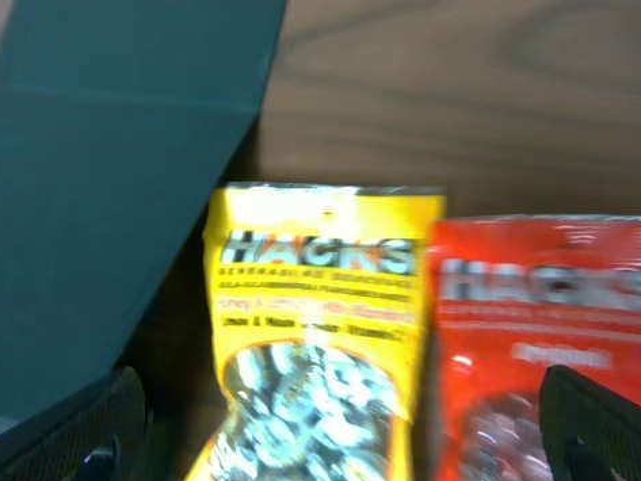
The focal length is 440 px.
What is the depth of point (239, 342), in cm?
19.3
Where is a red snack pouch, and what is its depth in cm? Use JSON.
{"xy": [580, 291], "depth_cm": 17.8}
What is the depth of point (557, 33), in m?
0.225
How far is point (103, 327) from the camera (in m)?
0.175
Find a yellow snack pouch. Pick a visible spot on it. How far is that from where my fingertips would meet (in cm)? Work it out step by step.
Where the fingertips would meet: pixel (333, 402), depth ~ 9.5 cm
Yellow snack pouch: pixel (316, 270), depth ~ 19.9 cm
Forward = object depth - fingertip depth = 19.9 - 9.5 = 10.4 cm
Right of the fingertips ~ -0.8 cm
Down from the fingertips ~ -2.2 cm
Total distance = sqrt(forward**2 + right**2 + down**2) = sqrt(10.4**2 + (-0.8)**2 + (-2.2)**2) = 10.7 cm
